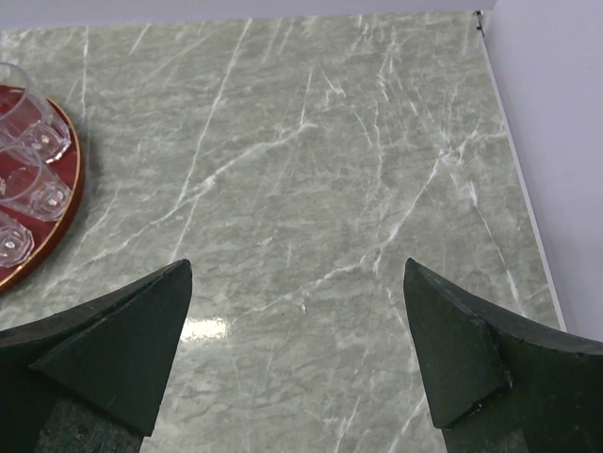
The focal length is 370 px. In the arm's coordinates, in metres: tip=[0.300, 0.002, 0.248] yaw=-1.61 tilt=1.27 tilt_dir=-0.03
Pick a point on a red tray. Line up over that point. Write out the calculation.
Red tray: pixel (47, 233)
Spot straight below the gripper: (314, 336)
Offset right in the image ≈ -0.301 m
Offset up in the image ≈ 0.109 m
Image right, in the arm's axes = (cos(yaw), sin(yaw)) = (cos(-1.61), sin(-1.61)) = (-0.039, -0.999)
Image up, in the arm's axes = (-sin(yaw), cos(yaw)) = (0.999, -0.039)
Move = offset right × image right + offset up × image up = -0.301 × (-0.039, -0.999) + 0.109 × (0.999, -0.039) = (0.121, 0.296) m
New position = tip + move = (0.300, 0.002) + (0.121, 0.296) = (0.421, 0.298) m
Distance to move = √(0.121² + 0.296²) = 0.320 m
Already lined up (within 0.02 m)? 0.320 ≥ 0.02, so no
